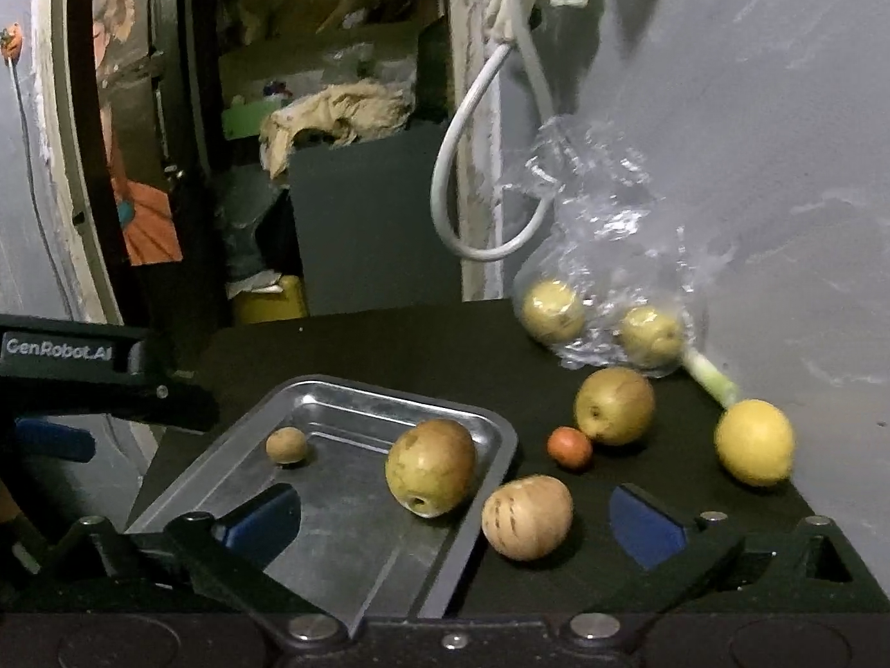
**Question:** To tow the lemon closer to the centre of the photo, which side of it should the rope be tied to, right or left?
**Answer:** left

**Question:** Suppose I flip the picture like a mirror. Where does the lemon land relative to the small brown fruit located at (287, 445): right or left?
**Answer:** left

**Question:** If a laser pointer held at the small brown fruit located at (287, 445) put its dot on the striped tan fruit located at (527, 516), in which direction across the image was it shining, left or right?
**Answer:** right

